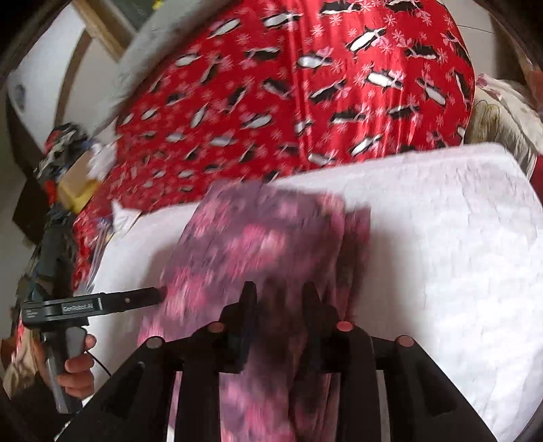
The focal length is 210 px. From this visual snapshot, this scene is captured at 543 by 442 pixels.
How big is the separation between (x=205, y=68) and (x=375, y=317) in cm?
37.0

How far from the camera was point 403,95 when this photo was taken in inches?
7.77

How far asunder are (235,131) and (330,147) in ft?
0.53

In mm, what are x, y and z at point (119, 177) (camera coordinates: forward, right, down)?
(495, -478, -168)

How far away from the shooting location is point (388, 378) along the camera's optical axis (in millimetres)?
57

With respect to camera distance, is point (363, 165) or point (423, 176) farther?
point (363, 165)

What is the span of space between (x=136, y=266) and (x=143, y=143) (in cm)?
27.4

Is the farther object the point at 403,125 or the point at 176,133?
the point at 176,133

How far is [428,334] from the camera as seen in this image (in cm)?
10.1

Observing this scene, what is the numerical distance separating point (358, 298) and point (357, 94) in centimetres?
25.3

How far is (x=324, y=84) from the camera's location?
0.22 metres

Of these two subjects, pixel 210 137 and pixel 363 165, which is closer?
pixel 363 165

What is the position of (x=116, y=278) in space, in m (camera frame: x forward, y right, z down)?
(0.391, -0.388, 0.113)

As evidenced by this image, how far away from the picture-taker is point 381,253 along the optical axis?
0.524 ft

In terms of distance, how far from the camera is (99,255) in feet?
2.03

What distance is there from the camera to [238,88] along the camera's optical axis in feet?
0.83

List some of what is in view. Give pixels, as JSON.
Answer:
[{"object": "garment", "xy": [257, 244]}]

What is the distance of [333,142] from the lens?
0.29 meters
